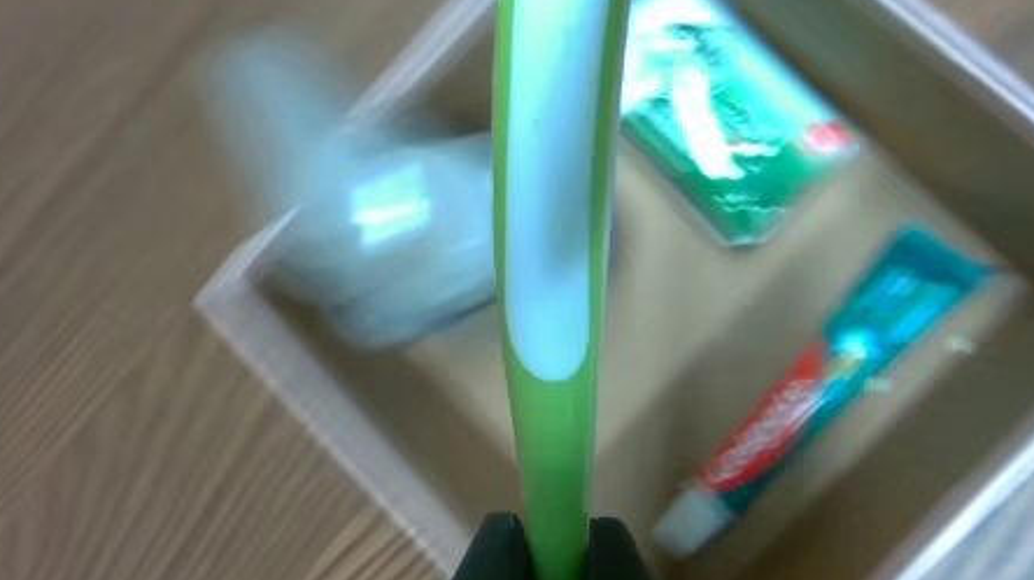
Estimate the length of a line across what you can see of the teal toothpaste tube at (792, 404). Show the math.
Actual size ≈ 15.3 cm
Endpoints: (657, 540), (948, 249)
Size in the image = √((948 - 657)² + (540 - 249)²) = 412 px
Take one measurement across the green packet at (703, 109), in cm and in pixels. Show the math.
Actual size ≈ 5.7 cm
Endpoints: (650, 159), (770, 48)
Size in the image = √((770 - 650)² + (159 - 48)²) = 163 px
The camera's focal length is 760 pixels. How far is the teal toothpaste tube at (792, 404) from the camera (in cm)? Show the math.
Distance from the camera = focal length · actual size / size in the image = 760 · 15.3 / 412 = 28.2 cm
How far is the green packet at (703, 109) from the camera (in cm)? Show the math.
Distance from the camera = focal length · actual size / size in the image = 760 · 5.7 / 163 = 26.6 cm
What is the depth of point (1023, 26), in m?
0.277
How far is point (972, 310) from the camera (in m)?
0.275
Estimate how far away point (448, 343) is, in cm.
31.0
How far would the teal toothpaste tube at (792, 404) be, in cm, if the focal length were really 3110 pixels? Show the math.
Distance from the camera = focal length · actual size / size in the image = 3110 · 15.3 / 412 = 115.5 cm
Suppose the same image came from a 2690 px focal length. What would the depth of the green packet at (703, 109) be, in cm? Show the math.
Distance from the camera = focal length · actual size / size in the image = 2690 · 5.7 / 163 = 94.1 cm
